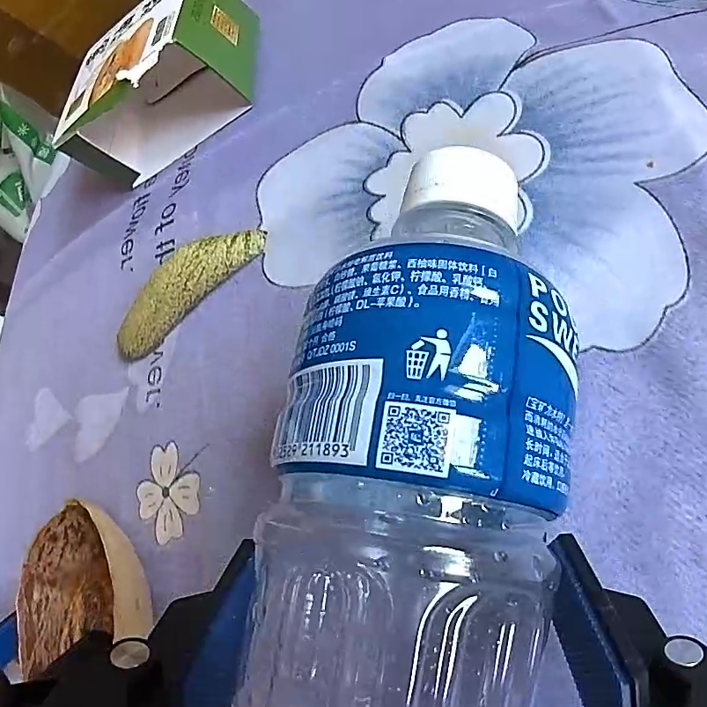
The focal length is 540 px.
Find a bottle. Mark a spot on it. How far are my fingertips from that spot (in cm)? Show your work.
Where the fingertips would meet: at (413, 563), depth ≈ 12.9 cm
Bottle: at (408, 570), depth ≈ 9.0 cm
Ahead = object depth - fingertip depth = 9.0 - 12.9 = -3.9 cm
Right of the fingertips ≈ -0.1 cm
Down from the fingertips ≈ -1.0 cm
Total distance = √(ahead² + right² + down²) = √((-3.9)² + (-0.1)² + (-1.0)²) = 4.0 cm
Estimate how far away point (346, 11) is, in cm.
22.3
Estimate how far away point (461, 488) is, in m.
0.091
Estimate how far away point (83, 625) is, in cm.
20.5
